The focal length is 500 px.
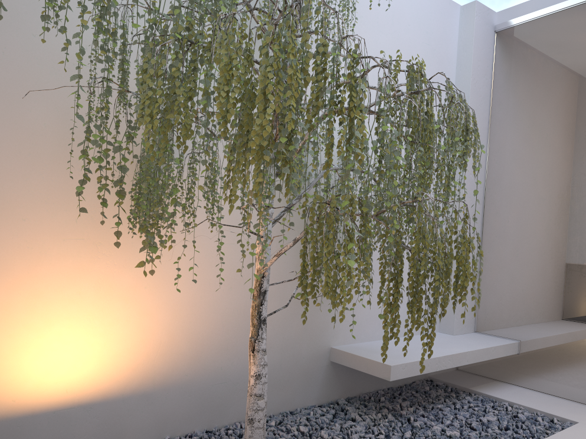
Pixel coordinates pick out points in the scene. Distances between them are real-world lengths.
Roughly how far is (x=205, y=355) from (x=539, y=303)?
99.9 inches

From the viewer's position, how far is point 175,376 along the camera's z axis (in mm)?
3163

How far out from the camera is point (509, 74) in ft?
13.7

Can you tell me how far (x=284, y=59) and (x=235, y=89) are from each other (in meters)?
0.19

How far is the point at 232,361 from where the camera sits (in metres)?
3.33

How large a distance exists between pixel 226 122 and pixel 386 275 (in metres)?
2.51

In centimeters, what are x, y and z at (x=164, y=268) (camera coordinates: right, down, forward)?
(-70, 29, 314)

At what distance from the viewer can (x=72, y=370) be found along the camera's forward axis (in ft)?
9.57

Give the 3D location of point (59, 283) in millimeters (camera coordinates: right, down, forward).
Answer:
(-1125, 334, 2896)

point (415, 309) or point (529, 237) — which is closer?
point (415, 309)

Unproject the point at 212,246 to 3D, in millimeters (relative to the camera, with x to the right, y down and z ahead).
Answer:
(-467, 167, 3275)

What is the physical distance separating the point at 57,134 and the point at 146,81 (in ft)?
3.43

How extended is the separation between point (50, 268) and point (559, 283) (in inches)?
130

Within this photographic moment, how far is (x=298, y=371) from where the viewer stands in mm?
3565

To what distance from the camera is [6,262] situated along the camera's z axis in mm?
2798

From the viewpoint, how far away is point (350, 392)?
3.79m

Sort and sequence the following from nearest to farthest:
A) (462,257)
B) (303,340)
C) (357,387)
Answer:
1. (462,257)
2. (303,340)
3. (357,387)

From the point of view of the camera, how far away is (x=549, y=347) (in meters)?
3.58

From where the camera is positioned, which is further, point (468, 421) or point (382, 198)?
point (468, 421)

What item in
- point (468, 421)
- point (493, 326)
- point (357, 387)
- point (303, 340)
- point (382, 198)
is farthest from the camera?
point (493, 326)

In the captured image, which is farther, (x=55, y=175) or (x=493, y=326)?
(x=493, y=326)

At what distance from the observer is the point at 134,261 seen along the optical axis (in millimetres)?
3066

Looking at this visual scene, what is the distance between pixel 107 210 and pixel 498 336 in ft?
10.1
